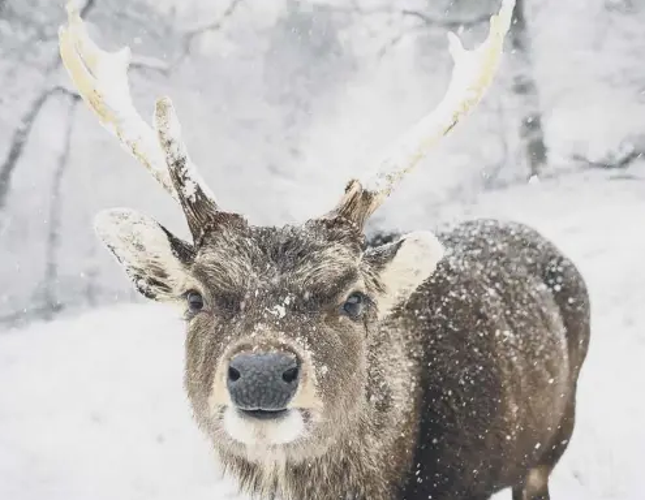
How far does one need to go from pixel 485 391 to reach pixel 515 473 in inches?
21.1

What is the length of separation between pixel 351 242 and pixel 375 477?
35.6 inches

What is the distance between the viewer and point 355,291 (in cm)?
260

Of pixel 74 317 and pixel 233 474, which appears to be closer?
pixel 233 474

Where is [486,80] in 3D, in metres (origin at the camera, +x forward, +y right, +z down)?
(3.19, 0.72, -0.75)

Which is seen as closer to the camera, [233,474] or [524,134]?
[233,474]

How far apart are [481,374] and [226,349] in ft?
4.16

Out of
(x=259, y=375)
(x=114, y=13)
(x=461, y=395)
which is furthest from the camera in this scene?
(x=114, y=13)

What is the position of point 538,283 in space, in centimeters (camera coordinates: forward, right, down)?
(392, 118, 18)

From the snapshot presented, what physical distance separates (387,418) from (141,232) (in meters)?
1.17

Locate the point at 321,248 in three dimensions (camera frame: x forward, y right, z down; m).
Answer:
(2.55, 0.00, -0.01)

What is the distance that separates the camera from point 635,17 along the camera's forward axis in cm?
1460

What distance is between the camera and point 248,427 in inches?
86.0

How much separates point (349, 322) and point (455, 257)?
117cm

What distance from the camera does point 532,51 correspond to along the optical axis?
15.6m

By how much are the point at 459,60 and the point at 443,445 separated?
1.72 m

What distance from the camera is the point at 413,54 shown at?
1721 centimetres

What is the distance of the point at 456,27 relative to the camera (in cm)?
1628

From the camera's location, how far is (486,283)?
3.54m

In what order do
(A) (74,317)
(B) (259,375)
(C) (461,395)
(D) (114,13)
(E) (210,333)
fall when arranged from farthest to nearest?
(D) (114,13) > (A) (74,317) > (C) (461,395) > (E) (210,333) > (B) (259,375)

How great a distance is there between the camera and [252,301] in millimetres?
2389

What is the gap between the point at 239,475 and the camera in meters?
2.73

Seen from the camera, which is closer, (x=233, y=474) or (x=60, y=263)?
(x=233, y=474)
